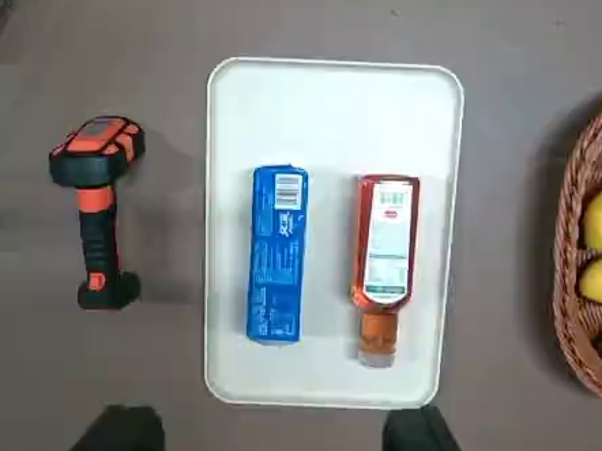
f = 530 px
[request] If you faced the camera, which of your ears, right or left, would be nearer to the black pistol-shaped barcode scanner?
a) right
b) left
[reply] a
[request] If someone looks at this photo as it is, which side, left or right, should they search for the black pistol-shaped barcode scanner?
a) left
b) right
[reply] a
